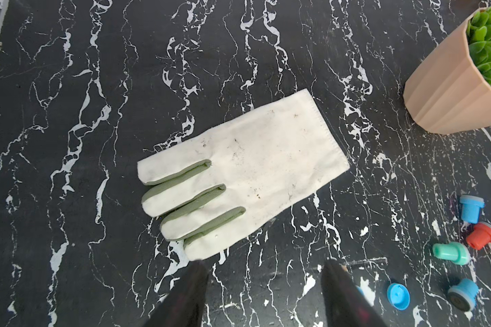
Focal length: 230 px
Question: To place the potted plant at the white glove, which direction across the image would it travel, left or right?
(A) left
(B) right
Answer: A

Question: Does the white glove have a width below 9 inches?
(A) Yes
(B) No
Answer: A

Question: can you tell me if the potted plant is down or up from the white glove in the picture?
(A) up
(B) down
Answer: A

